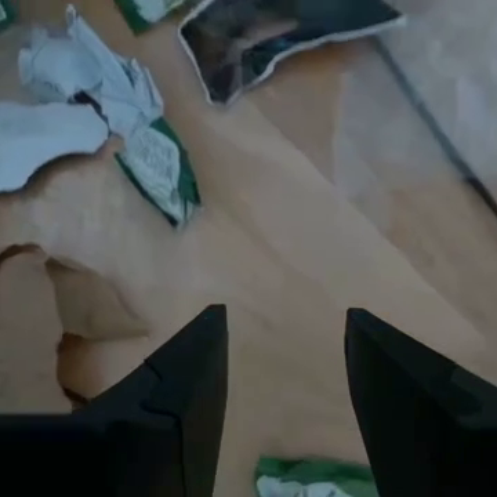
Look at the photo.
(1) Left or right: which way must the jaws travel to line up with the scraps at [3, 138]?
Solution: Easy: left.
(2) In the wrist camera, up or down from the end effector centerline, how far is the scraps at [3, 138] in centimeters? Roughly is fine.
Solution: Looks like 3 centimetres up.
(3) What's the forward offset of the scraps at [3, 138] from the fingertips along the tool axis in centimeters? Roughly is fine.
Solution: 11 centimetres in the pointing direction.
